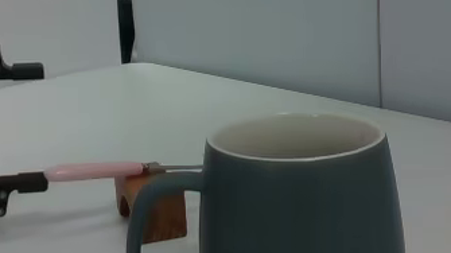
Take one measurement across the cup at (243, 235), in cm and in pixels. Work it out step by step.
Physical size ~ 12.0 cm
Endpoints: (128, 235), (403, 235)
Apparent size = 403 - 128 = 275 px
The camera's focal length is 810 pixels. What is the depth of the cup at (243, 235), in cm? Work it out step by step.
Depth = focal length * physical size / apparent size = 810 * 12.0 / 275 = 35.3 cm
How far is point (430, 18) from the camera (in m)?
0.687
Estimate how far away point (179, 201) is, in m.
0.475
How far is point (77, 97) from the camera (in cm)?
88.1
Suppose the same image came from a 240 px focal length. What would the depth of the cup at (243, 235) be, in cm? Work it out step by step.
Depth = focal length * physical size / apparent size = 240 * 12.0 / 275 = 10.5 cm
